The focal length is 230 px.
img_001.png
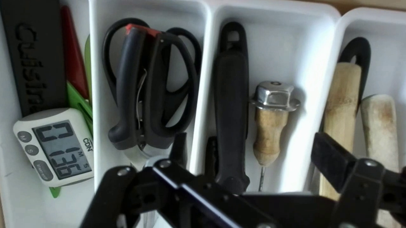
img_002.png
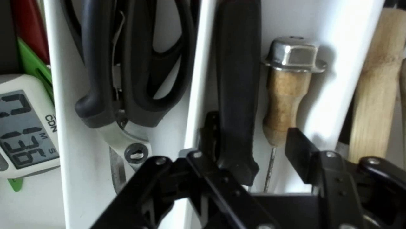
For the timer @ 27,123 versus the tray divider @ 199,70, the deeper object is the timer.
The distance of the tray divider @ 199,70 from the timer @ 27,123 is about 142 mm.
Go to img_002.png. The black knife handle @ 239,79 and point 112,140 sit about 103 mm from each other.
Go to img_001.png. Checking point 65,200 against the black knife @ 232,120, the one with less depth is the black knife @ 232,120.
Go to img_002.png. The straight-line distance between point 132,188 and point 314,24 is 163 mm.
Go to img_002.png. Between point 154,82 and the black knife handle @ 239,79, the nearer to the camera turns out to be the black knife handle @ 239,79.
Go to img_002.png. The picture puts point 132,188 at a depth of 96 mm.
